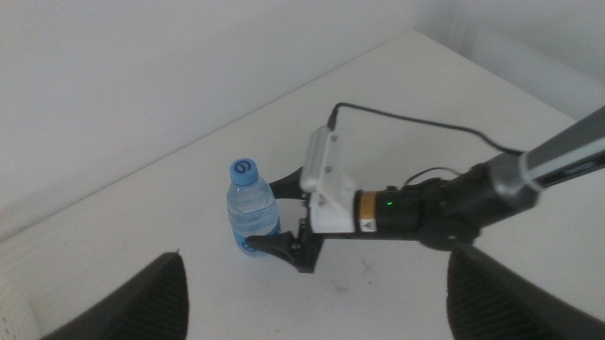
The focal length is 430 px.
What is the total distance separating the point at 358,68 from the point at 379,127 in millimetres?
170

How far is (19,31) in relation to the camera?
48.0 cm

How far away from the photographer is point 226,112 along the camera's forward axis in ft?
2.496

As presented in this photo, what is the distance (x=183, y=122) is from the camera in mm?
715

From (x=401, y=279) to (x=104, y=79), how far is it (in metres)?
0.480

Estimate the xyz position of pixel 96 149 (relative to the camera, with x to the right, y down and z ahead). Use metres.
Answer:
(-0.307, -0.031, 0.643)

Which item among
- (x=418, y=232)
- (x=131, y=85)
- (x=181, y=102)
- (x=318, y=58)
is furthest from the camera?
(x=318, y=58)

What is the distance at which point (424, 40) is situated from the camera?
90.2 centimetres

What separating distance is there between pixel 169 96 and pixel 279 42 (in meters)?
0.210

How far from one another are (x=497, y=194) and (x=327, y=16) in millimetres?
505

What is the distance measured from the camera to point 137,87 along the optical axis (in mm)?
621

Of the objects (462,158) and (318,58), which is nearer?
(462,158)

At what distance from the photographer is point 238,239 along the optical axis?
567 millimetres

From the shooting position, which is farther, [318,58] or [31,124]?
[318,58]

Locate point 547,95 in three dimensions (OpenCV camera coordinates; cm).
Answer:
(51.3, -15.5, 90.0)

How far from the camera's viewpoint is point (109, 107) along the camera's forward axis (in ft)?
2.005

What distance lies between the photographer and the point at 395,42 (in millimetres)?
906

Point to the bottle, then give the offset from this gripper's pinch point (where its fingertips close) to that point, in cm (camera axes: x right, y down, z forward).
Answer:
(251, 211), offset (-6.5, 1.9, 40.2)
